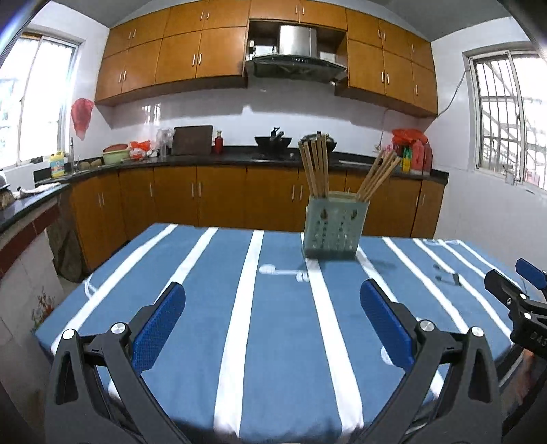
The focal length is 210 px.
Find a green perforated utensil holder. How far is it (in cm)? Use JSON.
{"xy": [335, 221], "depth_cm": 44.0}
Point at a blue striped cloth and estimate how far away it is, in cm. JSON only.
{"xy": [272, 352], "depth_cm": 23.4}
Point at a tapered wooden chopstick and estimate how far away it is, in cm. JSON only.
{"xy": [396, 161], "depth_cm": 35.7}
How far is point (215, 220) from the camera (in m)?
1.626
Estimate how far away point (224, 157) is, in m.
1.648
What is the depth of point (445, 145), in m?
1.521
